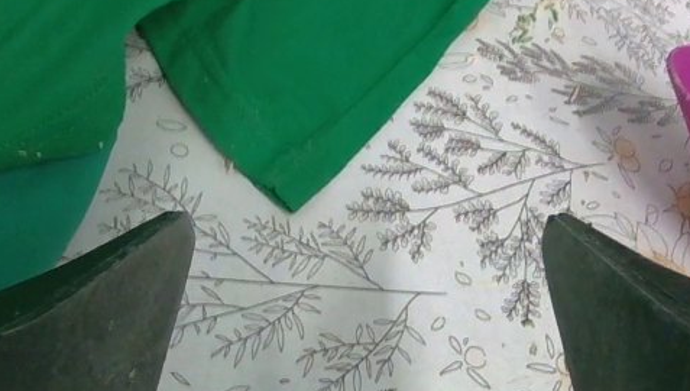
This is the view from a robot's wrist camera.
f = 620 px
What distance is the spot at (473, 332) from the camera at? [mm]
about 231 millimetres
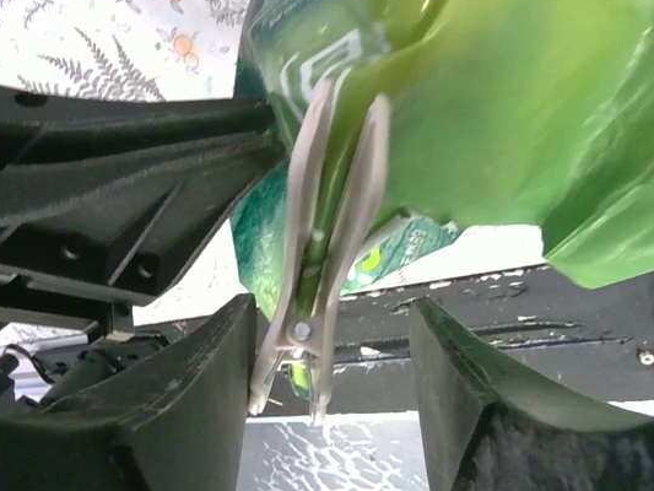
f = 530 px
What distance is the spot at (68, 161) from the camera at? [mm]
about 182 millimetres
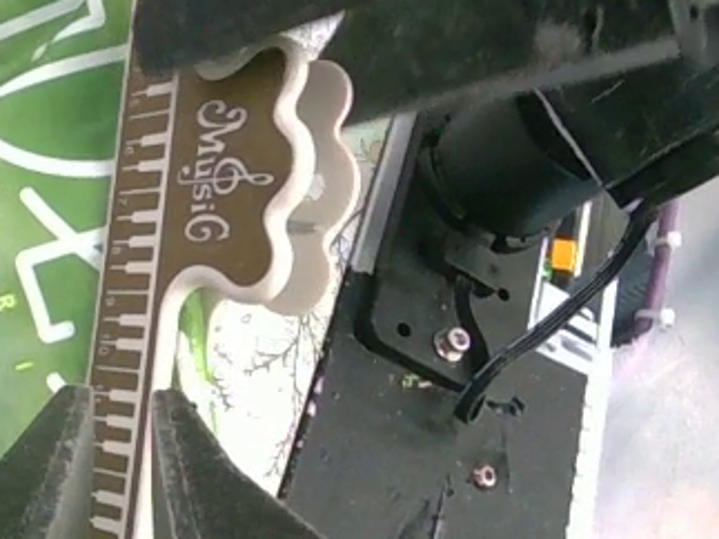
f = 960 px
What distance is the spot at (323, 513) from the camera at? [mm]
about 354 millimetres
